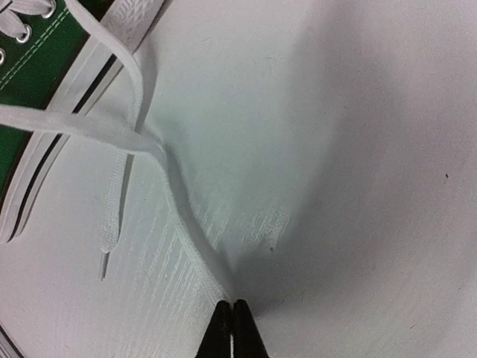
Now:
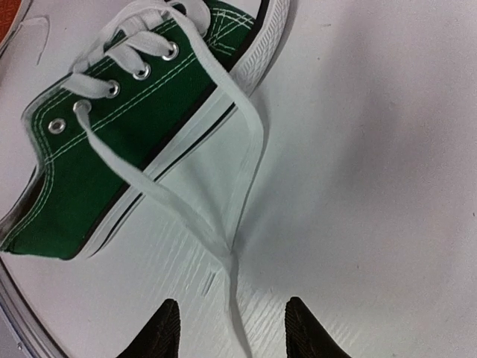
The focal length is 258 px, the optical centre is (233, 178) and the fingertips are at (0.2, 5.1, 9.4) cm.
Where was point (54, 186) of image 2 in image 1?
out of view
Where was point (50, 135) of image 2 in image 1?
out of view
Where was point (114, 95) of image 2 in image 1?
[1, 62]
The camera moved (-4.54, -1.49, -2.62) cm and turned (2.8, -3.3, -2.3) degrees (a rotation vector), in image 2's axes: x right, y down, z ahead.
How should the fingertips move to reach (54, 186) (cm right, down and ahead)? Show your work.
Match in image 1: out of view, so can't triangulate
Depth by eye ≈ 12.2 cm
Right of the camera ≈ -10.2 cm
Down from the camera ≈ 0.4 cm
Offset = (right, down, depth) - fingertips = (-10.2, 0.4, 12.2) - (0.2, 5.1, 9.4) = (-10.4, -4.7, 2.8) cm
Would the fingertips close on that exact spot? no
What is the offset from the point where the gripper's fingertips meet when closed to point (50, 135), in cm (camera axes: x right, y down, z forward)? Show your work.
Match in image 1: out of view, so can't triangulate
Depth by eye ≈ 10.9 cm
Right of the camera ≈ -9.5 cm
Down from the camera ≈ -2.2 cm
Offset = (right, down, depth) - fingertips = (-9.5, -2.2, 10.9) - (0.2, 5.1, 9.4) = (-9.7, -7.3, 1.5) cm
Would the fingertips close on that exact spot? no
